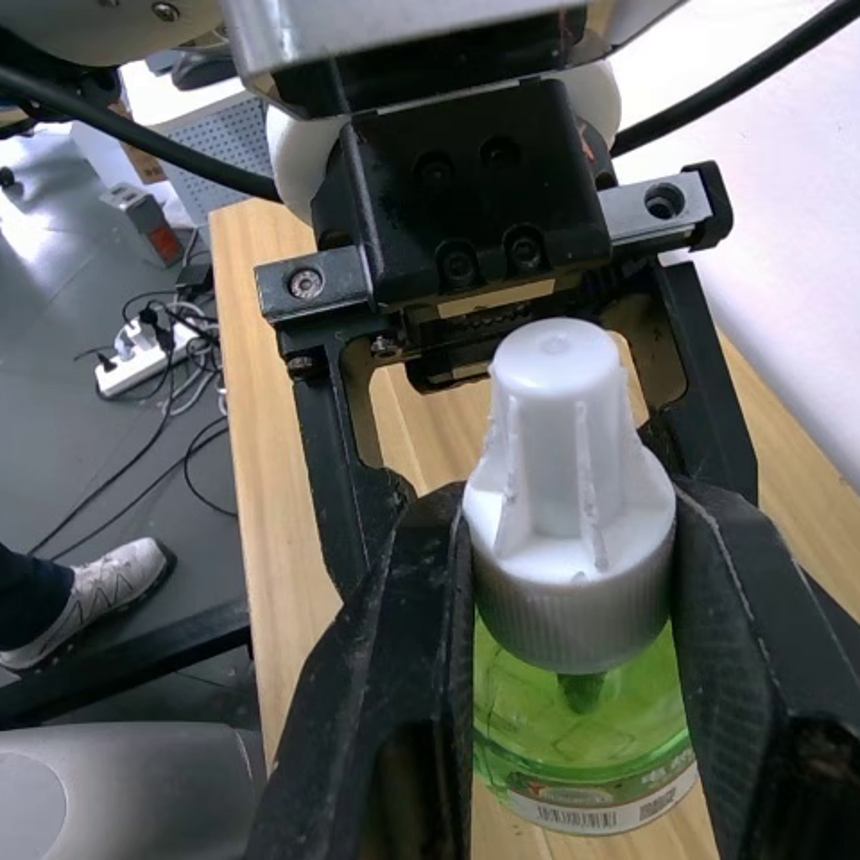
From the white cap located at (x=568, y=502), is the bottle down or up in the frame? Down
Which direction must the white cap located at (x=568, y=502) be moved, horizontally, to be centred in the photograph? Left
Does the width of the white cap located at (x=568, y=502) exceed 1 cm? (yes/no) Yes
